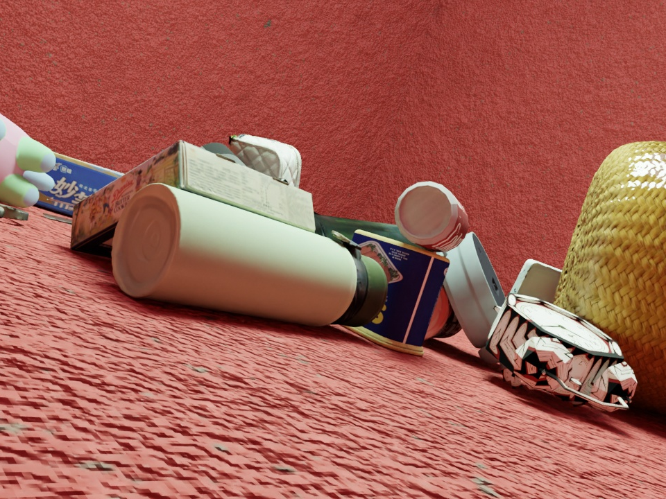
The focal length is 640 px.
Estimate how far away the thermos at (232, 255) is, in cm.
49.1
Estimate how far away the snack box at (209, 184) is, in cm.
53.1
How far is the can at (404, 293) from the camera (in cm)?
61.1
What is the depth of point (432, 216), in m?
0.54
